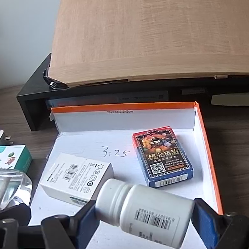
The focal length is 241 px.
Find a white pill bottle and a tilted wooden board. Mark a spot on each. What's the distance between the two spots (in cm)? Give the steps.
White pill bottle: at (149, 216), depth ≈ 11.8 cm
Tilted wooden board: at (158, 28), depth ≈ 35.8 cm
Gap across the image ≈ 23.0 cm
Depth gap = 35.8 - 11.8 = 24.0 cm
Distance = √(gap across the image² + depth gap²) = √(23.0² + 24.0²) = 33.2 cm
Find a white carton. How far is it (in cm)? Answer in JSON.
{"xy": [76, 180], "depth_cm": 27.6}
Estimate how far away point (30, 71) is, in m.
0.545
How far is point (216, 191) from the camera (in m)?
0.230
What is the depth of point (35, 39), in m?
0.489
